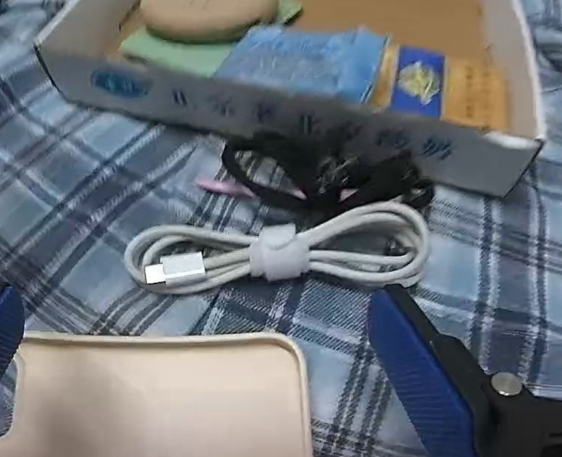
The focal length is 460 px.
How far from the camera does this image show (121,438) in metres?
0.14

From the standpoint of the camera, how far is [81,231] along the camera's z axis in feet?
0.59

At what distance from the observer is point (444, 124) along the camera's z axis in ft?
0.55

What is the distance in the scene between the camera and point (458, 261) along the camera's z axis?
0.18m

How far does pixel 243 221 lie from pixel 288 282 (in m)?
0.03

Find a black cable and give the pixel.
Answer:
[326,168]

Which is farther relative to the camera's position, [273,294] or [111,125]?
[111,125]

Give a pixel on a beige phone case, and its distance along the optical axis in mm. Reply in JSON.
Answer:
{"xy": [147, 438], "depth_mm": 140}

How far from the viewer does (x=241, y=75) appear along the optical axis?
0.641ft

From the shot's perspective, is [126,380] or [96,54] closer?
[126,380]

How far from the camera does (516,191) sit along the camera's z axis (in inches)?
7.93

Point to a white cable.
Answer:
(282,251)

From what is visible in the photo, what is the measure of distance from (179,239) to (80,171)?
0.07m

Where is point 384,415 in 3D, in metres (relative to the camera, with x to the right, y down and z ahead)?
(0.039, 0.066, 0.150)

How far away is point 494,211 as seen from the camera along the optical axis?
0.643 feet

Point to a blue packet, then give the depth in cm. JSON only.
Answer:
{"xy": [300, 62], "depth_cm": 18.2}

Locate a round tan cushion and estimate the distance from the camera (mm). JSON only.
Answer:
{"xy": [210, 7], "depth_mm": 228}

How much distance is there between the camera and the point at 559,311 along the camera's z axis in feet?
0.55

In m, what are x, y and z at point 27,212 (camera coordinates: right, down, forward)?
(-0.115, -0.005, 0.185)

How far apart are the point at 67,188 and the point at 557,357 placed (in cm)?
22.7

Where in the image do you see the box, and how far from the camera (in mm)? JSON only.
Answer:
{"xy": [500, 15], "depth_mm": 232}

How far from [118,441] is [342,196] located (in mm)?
120

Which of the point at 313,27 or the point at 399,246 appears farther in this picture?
the point at 313,27
